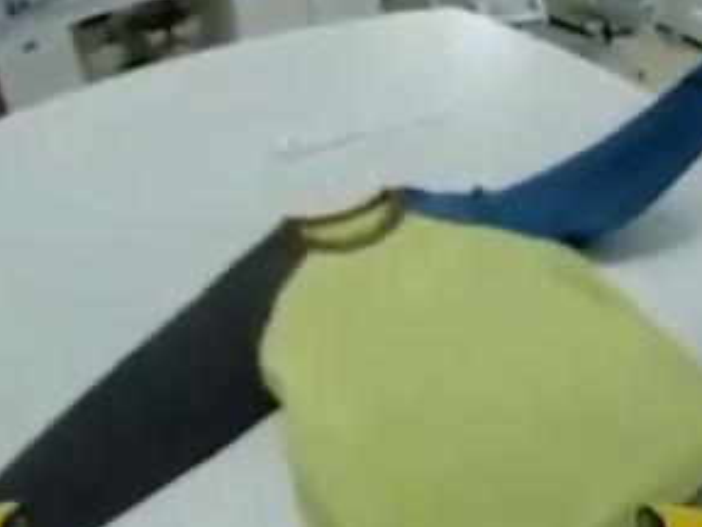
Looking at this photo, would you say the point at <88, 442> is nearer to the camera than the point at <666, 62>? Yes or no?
Yes
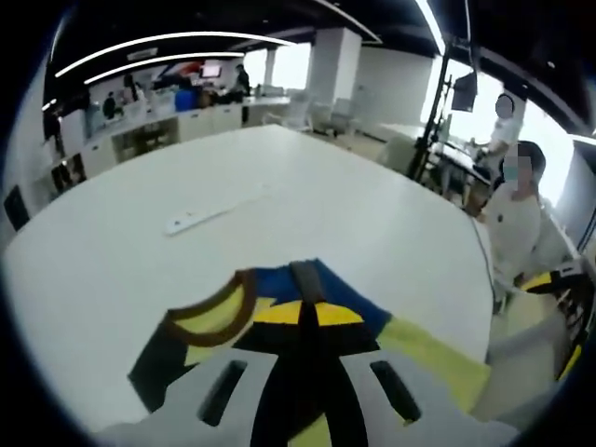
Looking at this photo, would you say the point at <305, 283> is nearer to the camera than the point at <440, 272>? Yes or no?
Yes
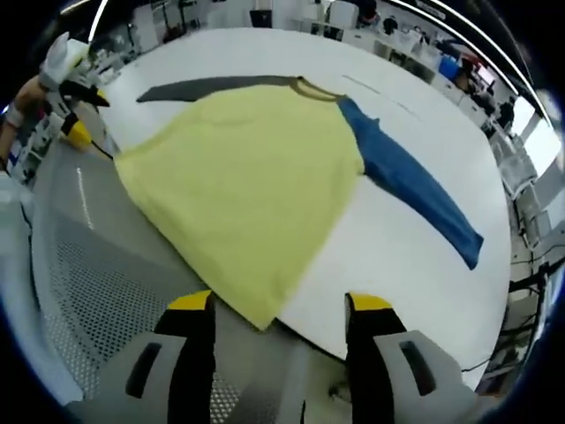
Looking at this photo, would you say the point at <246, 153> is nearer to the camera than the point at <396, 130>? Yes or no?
Yes
